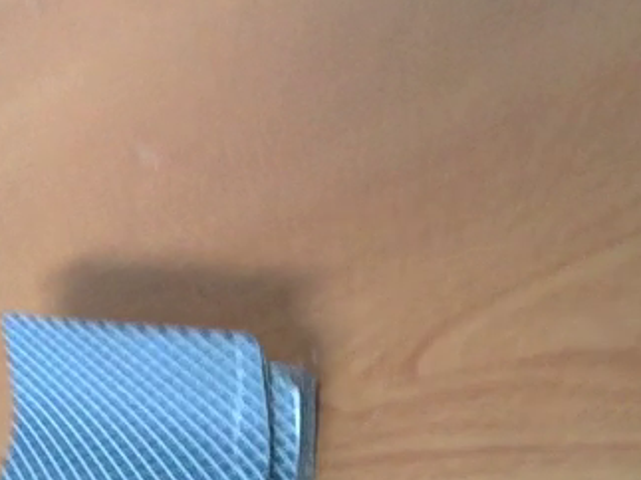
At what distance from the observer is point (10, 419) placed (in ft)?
0.784

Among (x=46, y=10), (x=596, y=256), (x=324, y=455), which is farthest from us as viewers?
(x=46, y=10)

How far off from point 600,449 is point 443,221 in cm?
5.7

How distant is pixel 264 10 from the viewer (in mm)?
211

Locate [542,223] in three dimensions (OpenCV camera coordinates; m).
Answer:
(0.047, -0.004, 0.170)

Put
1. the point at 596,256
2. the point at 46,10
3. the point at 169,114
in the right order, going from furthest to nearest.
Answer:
the point at 46,10 > the point at 169,114 > the point at 596,256

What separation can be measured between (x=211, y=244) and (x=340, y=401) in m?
0.055

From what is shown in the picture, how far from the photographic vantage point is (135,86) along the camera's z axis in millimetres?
231

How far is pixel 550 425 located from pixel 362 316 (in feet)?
0.157

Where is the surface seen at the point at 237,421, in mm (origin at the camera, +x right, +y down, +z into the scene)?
(-19, 42, 180)

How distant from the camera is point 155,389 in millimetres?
191

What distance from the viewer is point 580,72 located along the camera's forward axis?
0.556 ft

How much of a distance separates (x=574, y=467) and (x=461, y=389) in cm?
2.7

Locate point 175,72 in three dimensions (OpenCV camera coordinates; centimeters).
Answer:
(-4.3, -4.9, 22.4)

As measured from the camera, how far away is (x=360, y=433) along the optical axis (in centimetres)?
18.3

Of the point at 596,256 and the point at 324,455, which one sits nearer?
the point at 596,256

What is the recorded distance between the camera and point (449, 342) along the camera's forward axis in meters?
0.176

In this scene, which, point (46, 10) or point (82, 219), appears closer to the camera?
point (82, 219)

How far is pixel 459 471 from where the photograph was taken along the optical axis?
172 mm

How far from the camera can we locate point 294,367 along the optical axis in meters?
0.188

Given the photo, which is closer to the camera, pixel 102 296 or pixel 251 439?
pixel 251 439

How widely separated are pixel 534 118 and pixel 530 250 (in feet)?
0.096

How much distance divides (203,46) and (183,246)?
0.191ft
